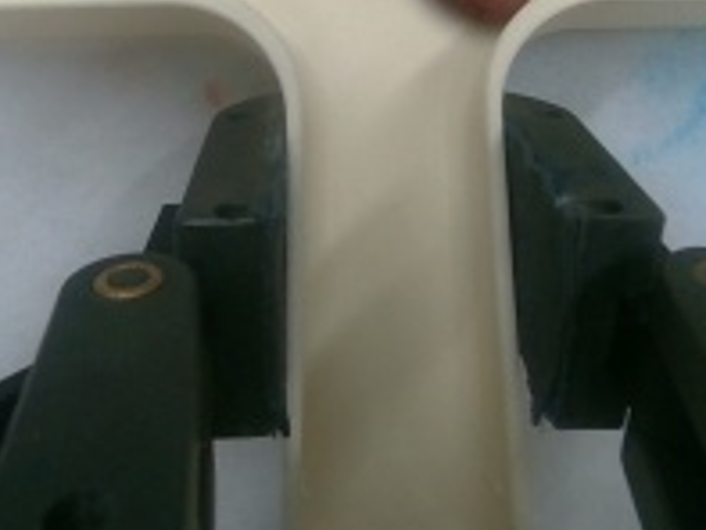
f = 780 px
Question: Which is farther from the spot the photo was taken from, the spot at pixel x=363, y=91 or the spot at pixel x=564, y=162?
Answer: The spot at pixel x=363, y=91.

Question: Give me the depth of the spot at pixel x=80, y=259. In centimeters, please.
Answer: 11.0 cm.

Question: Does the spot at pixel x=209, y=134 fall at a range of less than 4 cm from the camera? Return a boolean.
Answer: False

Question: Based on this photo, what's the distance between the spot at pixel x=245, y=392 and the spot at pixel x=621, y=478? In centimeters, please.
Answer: 6.2 cm.

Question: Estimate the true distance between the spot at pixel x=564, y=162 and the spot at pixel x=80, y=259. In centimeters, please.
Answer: 7.0 cm.

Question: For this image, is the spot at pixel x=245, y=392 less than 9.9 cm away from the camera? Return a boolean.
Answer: True

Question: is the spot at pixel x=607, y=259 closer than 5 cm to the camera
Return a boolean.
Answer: False

